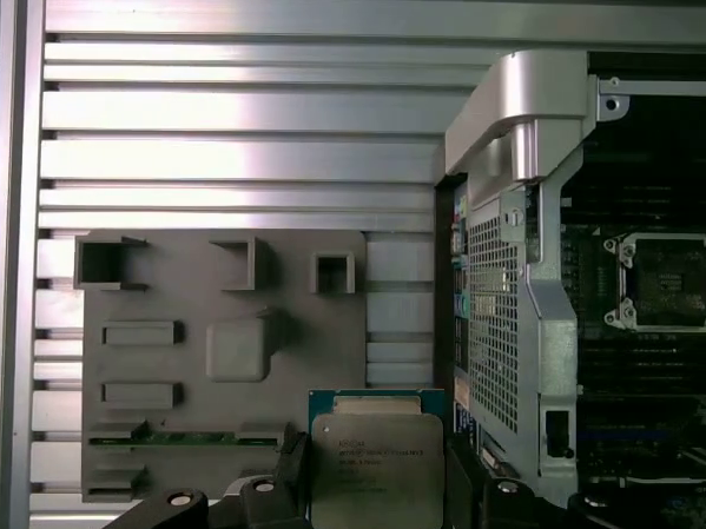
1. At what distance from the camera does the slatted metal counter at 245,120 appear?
Approx. 373 mm.
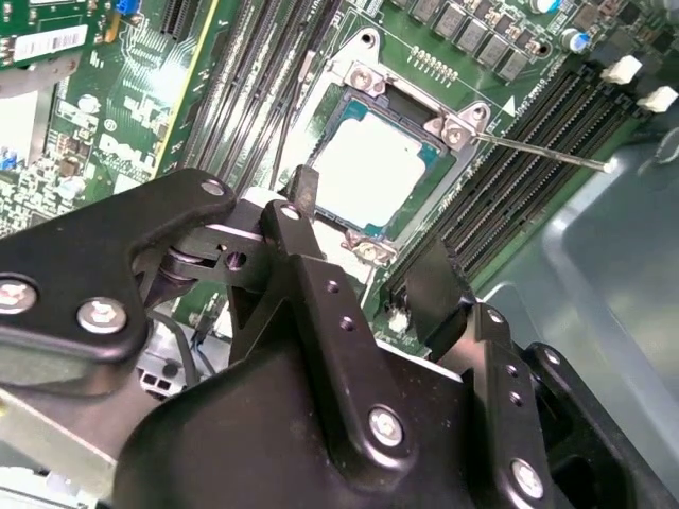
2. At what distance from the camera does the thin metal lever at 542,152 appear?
Approx. 139 mm.
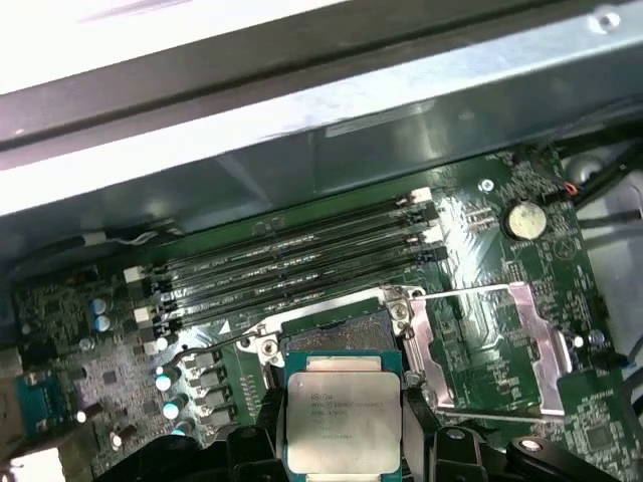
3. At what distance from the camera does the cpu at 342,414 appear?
Approx. 151 mm.
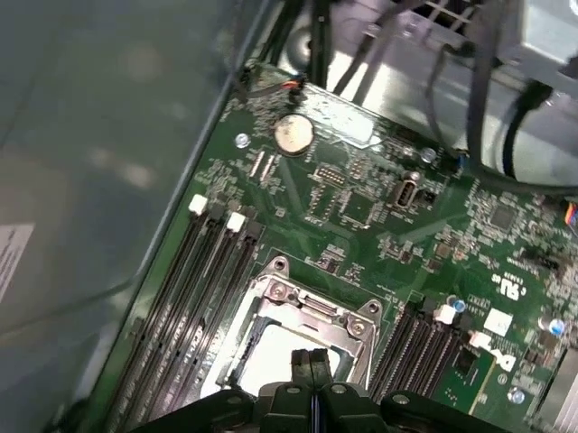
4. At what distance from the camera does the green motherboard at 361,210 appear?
Approx. 195 mm.
